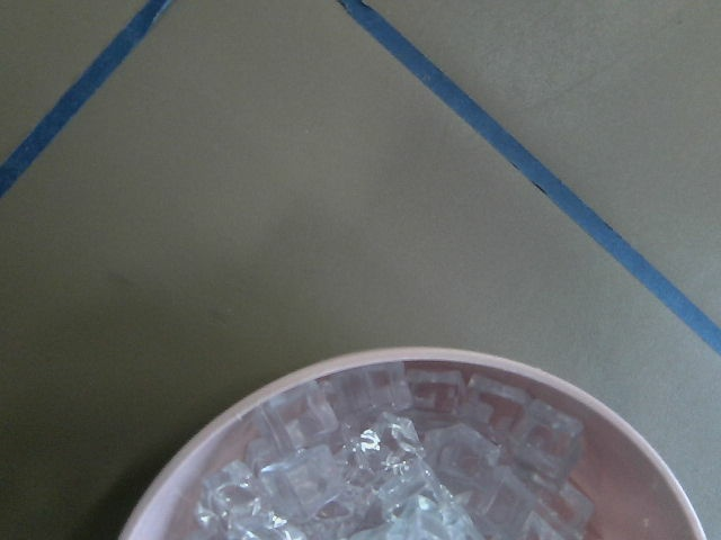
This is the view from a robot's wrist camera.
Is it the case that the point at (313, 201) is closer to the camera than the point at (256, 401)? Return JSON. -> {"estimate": false}
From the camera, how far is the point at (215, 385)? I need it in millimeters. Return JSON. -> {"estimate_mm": 254}
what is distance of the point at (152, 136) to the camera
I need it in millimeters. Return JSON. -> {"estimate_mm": 246}
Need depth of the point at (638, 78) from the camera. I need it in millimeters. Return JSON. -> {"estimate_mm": 259}
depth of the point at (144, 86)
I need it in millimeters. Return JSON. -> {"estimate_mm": 244}
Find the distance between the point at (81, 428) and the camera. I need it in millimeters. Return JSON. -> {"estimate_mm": 251}
